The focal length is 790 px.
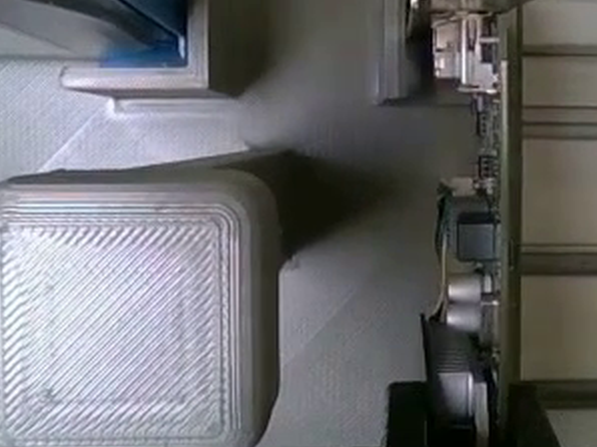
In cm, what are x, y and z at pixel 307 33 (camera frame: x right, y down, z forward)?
(0.3, -5.2, 21.3)

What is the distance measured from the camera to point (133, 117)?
21.9 cm

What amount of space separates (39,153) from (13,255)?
0.15 meters

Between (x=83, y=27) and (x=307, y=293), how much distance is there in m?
0.09

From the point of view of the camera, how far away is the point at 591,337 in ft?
0.72

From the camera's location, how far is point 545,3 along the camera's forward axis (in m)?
0.21

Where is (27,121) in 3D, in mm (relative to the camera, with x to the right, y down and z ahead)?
(-72, -28, 221)

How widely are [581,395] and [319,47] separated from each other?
124 millimetres

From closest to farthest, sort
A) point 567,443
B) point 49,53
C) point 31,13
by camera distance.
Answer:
point 31,13, point 49,53, point 567,443

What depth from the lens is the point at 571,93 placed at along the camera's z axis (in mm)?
214

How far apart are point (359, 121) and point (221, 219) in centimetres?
14.1

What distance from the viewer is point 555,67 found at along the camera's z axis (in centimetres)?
21.4

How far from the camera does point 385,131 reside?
0.21 meters

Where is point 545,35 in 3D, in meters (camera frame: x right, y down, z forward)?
(0.070, -0.053, 0.213)

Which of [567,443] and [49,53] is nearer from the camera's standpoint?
[49,53]

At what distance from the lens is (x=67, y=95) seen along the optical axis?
0.22 m

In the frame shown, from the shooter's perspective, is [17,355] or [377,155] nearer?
[17,355]

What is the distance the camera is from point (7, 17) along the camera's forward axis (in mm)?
153

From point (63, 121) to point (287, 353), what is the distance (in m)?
0.09

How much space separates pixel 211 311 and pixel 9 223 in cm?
2.1

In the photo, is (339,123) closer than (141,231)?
No

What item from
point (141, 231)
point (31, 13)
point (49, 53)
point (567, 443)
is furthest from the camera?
point (567, 443)

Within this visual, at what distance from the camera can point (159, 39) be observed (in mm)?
177
